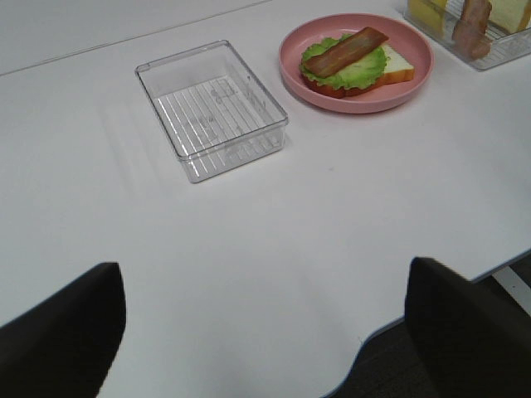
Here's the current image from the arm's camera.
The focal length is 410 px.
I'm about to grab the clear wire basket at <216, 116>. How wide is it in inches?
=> 5.4
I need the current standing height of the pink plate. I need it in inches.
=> 1.2
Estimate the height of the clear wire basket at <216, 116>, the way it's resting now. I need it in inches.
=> 1.9
